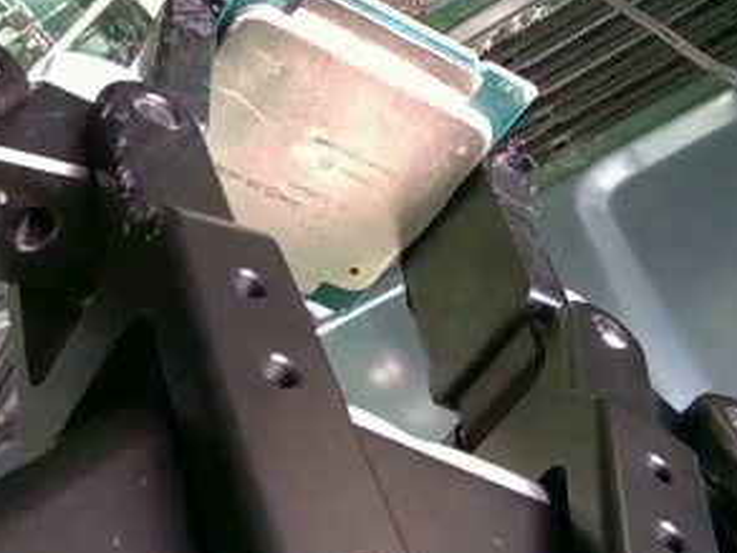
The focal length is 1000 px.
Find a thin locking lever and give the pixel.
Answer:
(652, 29)

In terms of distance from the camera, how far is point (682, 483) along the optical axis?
0.102 m

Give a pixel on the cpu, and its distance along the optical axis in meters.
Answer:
(349, 145), 0.144 meters

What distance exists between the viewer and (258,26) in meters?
0.133

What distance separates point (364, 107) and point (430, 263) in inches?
1.07

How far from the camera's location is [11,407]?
1.102ft

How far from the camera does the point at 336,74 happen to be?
13.8 cm

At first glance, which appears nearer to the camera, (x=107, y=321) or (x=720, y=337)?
(x=107, y=321)

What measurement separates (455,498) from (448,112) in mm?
68

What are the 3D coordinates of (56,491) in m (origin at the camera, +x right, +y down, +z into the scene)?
(-0.022, 0.015, 0.069)

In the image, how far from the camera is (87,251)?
0.109 metres

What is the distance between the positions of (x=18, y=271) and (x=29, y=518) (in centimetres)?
4.9

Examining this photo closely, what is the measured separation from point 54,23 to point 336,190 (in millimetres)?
130

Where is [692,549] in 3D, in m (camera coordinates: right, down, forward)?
(0.028, 0.024, 0.093)

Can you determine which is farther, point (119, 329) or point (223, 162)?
point (223, 162)

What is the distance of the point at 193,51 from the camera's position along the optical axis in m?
0.134

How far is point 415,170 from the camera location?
0.148 metres

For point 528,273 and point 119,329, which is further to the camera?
point 528,273

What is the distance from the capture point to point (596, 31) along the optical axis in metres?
0.258
